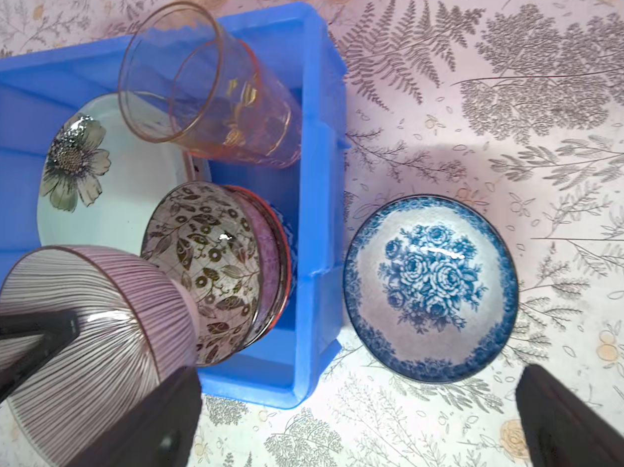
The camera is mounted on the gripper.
- How much reach is still needed along the approach axis to get level with the pink-striped bowl @ [137, 304]?
- Around 62 mm.
- Operator question: is the blue-white bowl @ [430, 267] on the right of the gripper? (Y/N)
- Y.
- The gripper must shift which way to line up with the pink-striped bowl @ [137, 304], left or right?
- Left.
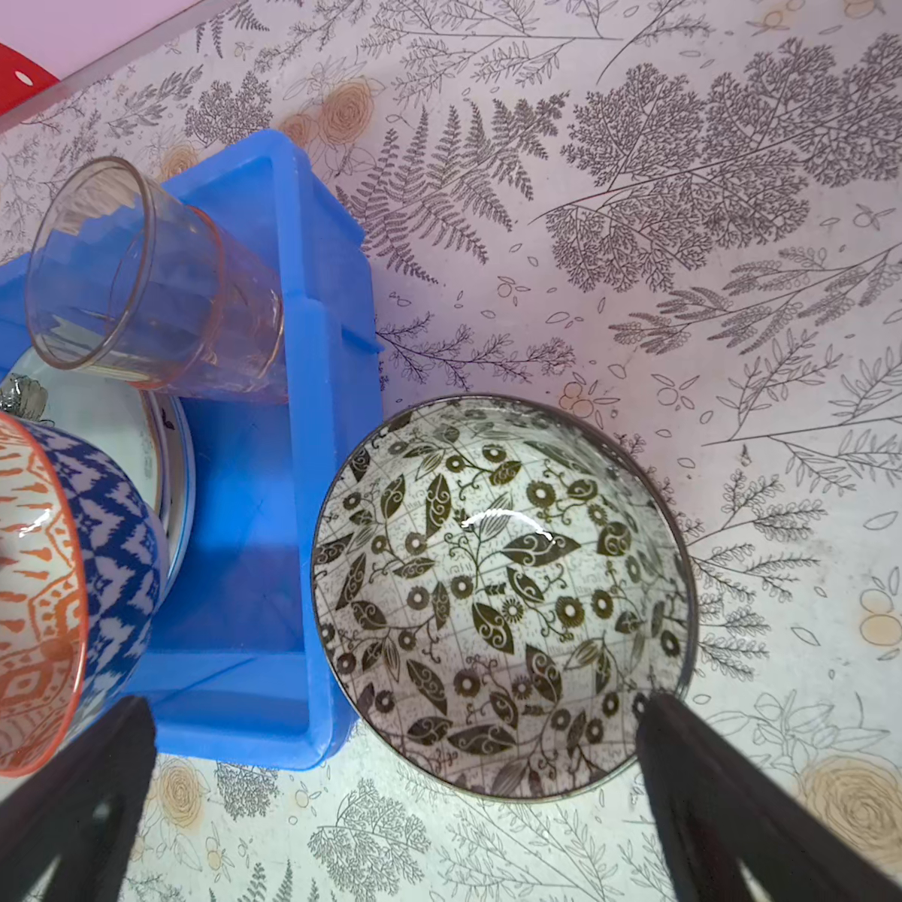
- How much reach is still needed along the approach axis to get level with the blue bin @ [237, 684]?
- Around 114 mm.
- Operator question: is the blue bin on the right of the gripper? (Y/N)
- N.
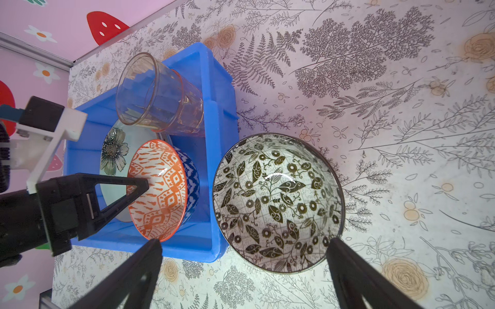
- How much reach is still needed along the approach axis to get level with the black-white leaf-patterned bowl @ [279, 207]?
- Around 87 mm.
- Operator question: is the black-white leaf-patterned bowl on the right of the gripper? (Y/N)
- Y.
